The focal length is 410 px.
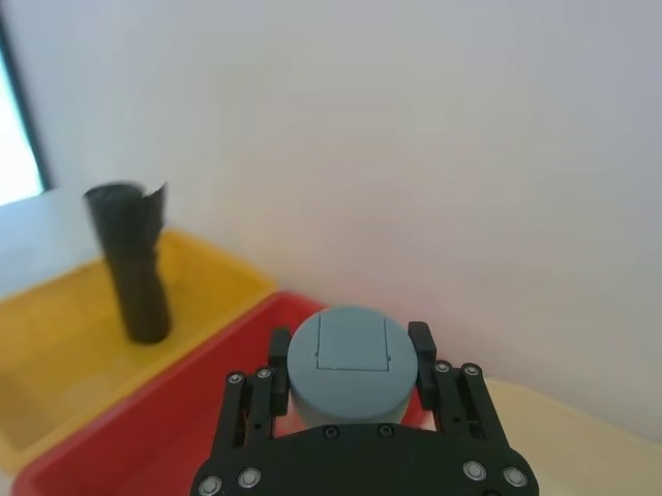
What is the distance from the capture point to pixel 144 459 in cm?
27.8

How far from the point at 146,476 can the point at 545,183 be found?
1.120 ft

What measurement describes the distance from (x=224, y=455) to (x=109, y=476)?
20.9 cm

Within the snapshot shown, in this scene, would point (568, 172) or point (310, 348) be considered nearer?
point (310, 348)

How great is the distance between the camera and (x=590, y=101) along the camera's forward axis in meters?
0.25

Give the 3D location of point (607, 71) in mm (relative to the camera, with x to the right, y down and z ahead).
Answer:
(159, -102, 233)

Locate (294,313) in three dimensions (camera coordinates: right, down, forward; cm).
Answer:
(-3.4, 5.8, 36.2)

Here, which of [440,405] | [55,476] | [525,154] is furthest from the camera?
[525,154]

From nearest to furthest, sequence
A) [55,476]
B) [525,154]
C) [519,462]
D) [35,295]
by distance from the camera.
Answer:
[519,462] < [55,476] < [525,154] < [35,295]

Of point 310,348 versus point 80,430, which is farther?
point 80,430

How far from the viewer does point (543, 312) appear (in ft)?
1.04

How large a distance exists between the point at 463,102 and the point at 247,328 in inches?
9.34

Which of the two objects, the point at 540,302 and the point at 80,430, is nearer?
the point at 80,430

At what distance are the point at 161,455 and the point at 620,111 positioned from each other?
374 mm

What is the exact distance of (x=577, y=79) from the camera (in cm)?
24.5

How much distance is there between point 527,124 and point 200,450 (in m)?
0.33

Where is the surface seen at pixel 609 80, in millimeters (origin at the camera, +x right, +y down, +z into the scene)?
(161, -98, 234)

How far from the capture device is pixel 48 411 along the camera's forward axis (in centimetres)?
31.9

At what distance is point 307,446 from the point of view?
0.349 ft

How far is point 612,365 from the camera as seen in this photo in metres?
0.30

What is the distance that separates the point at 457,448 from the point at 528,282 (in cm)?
24.1

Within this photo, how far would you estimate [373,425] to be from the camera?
0.11 metres

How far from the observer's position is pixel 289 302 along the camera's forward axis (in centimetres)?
36.0
